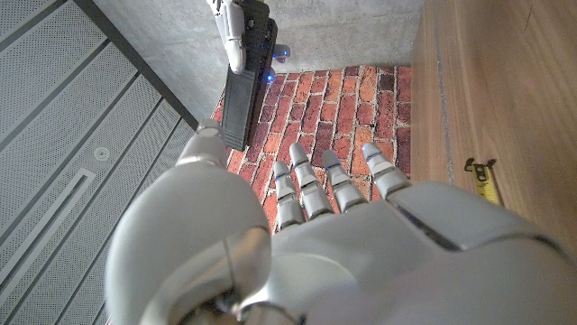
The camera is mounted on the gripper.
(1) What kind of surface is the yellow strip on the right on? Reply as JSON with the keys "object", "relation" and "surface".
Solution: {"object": "yellow strip", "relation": "on", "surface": "wood-grain surface"}
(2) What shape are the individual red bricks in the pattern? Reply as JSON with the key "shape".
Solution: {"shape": "rectangular"}
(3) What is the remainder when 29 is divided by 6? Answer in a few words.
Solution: The remainder is 5.
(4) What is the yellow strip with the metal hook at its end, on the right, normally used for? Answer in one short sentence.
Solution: It is normally used for measuring lengths.
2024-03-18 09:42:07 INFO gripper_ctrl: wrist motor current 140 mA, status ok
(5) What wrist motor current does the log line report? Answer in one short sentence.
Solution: The log line reports a wrist motor current of 140 mA.
(6) Tell me if the spot at (241, 86) is nearer to the camera than 20 inches. (Y/N)
Solution: Y
(7) Please report the distance between the lens and the point at (214, 93).
Solution: Depth: 53.4 inches.
(8) What's farther from the viewpoint: the point at (255, 175) or the point at (505, 28)?
Solution: I think the point at (255, 175).
(9) Please verify whether the lens is less than 71 inches from the point at (101, 222). (Y/N)
Solution: Y
